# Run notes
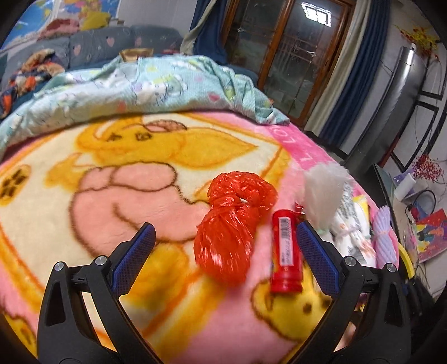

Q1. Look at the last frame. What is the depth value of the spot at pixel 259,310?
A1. 121 millimetres.

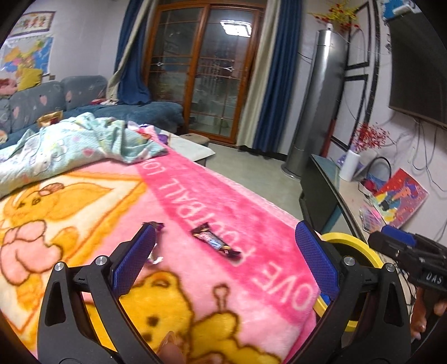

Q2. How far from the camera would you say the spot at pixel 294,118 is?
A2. 1970 millimetres.

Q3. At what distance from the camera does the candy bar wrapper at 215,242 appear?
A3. 232 millimetres.

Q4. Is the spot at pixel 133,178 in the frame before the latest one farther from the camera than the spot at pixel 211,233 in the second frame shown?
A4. No.

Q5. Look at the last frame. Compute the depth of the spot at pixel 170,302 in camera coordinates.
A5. 154 millimetres.

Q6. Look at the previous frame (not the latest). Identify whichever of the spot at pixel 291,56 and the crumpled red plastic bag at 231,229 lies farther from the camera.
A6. The spot at pixel 291,56.

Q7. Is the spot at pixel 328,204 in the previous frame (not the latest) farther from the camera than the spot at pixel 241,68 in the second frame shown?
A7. No.

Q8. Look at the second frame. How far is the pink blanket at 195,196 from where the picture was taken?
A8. 343 millimetres.

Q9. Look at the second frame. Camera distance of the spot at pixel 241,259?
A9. 229 millimetres.

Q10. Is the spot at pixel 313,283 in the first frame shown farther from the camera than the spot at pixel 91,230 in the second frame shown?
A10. No.

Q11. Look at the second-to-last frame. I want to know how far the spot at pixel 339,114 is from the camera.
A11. 1574 millimetres.

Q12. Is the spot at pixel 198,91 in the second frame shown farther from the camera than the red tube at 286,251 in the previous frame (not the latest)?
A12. Yes.

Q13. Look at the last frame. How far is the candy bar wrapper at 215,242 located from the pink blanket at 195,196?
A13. 131 millimetres.

